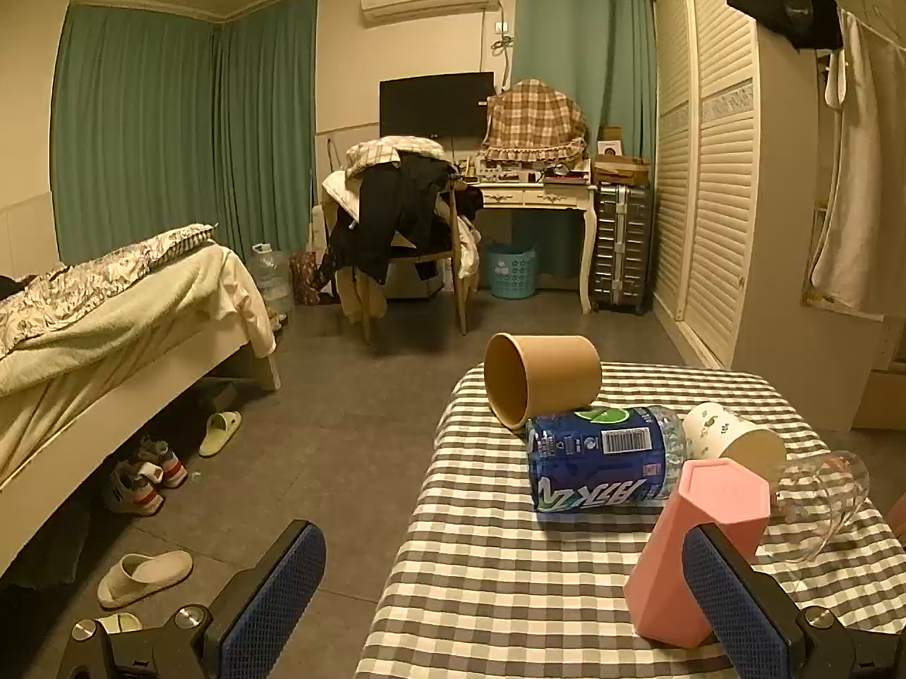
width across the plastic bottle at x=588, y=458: 7.1 cm
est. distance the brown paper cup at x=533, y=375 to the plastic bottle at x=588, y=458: 11.1 cm
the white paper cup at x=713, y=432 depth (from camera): 30.3 cm
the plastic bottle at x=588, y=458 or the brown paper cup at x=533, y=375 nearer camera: the plastic bottle
